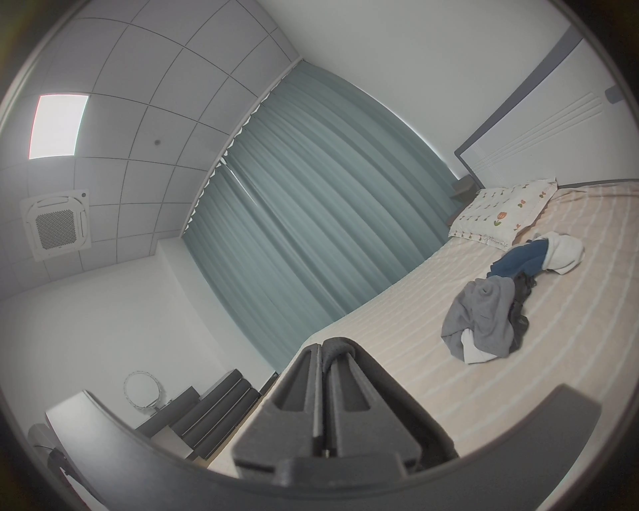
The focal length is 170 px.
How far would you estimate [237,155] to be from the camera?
1912 mm

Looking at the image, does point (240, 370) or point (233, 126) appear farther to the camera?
point (240, 370)

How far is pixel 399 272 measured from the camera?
1531mm

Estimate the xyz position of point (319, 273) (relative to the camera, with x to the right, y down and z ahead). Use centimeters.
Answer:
(0.0, 18.3, 181.4)

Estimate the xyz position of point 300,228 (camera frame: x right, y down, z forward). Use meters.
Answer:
(-0.200, -0.286, 1.799)

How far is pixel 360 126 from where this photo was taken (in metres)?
1.393

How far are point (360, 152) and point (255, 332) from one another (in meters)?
2.649

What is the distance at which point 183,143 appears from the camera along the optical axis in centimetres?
143.6

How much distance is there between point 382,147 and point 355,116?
434 mm

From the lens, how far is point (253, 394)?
1913 mm

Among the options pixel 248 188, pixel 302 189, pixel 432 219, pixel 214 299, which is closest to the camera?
pixel 432 219

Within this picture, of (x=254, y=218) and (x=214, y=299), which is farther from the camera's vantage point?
(x=214, y=299)

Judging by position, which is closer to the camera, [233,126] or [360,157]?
[360,157]

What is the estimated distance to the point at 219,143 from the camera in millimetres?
1824

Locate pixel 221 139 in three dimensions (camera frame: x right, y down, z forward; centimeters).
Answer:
(-126.5, -150.4, 178.9)

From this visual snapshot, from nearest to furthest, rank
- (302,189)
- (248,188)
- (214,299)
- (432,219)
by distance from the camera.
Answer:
1. (432,219)
2. (302,189)
3. (248,188)
4. (214,299)

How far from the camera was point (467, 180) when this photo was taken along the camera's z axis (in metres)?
1.025

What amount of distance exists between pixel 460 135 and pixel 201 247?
333.9 centimetres

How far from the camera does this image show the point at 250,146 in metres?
1.820

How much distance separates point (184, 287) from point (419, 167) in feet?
10.919

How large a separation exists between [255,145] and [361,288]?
204.4 centimetres

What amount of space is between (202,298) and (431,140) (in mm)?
3422

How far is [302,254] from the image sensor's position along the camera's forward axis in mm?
1841
